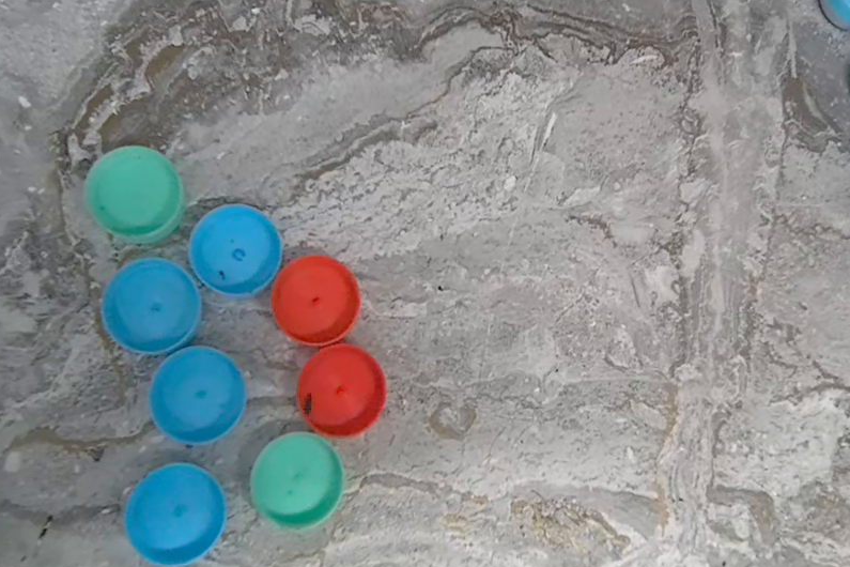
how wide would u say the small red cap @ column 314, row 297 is roughly 2.6 centimeters
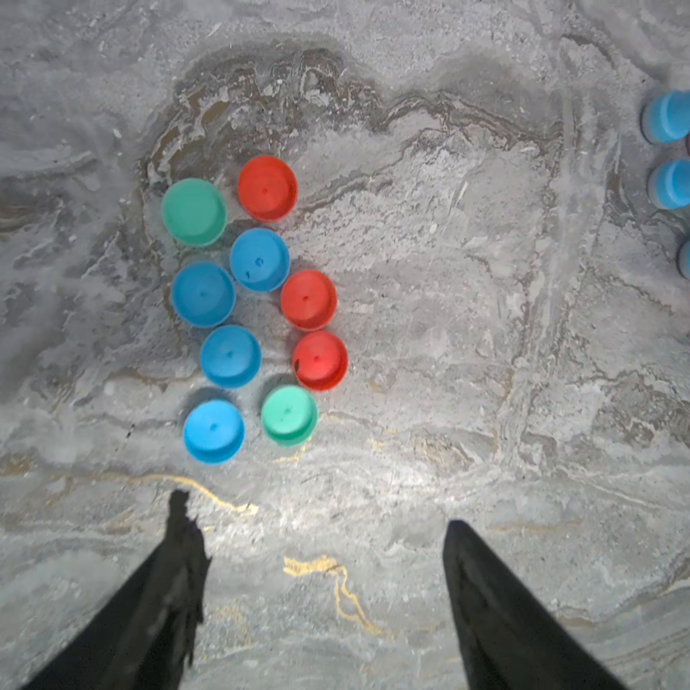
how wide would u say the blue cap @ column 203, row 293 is roughly 2.7 centimeters
